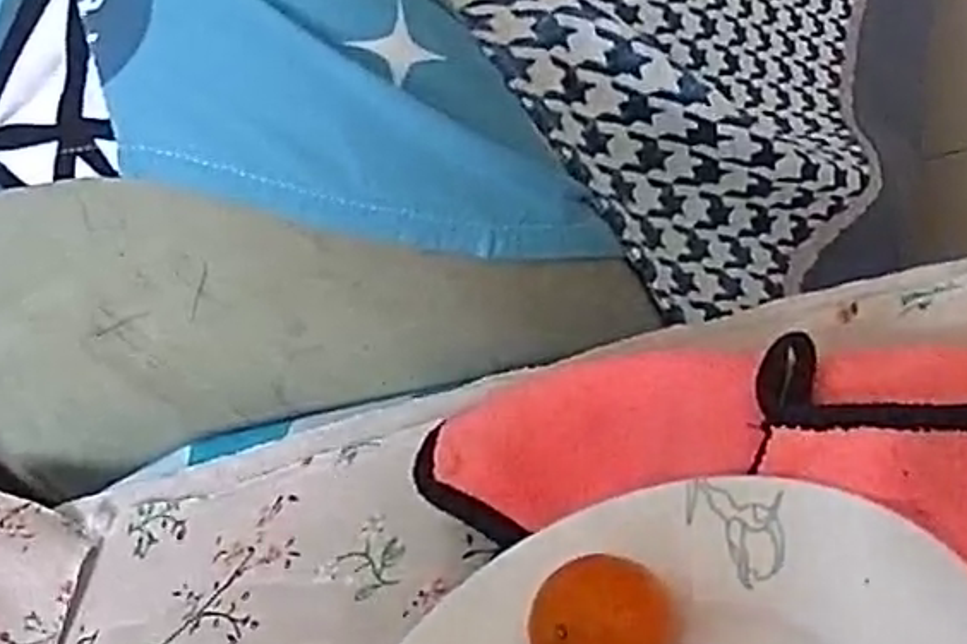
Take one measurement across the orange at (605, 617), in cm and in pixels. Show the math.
Real span ≈ 3.3 cm
Opposite edges: (529, 639), (671, 599)
Apparent span = √((671 - 529)² + (639 - 599)²) = 148 px
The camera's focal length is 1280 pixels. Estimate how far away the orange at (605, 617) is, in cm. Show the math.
Distance = focal length · real span / apparent span = 1280 · 3.3 / 148 = 28.5 cm
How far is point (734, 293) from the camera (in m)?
0.500
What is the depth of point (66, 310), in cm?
44.5
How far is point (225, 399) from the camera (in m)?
0.477
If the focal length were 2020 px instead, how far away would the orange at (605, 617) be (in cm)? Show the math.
Distance = focal length · real span / apparent span = 2020 · 3.3 / 148 = 45.0 cm
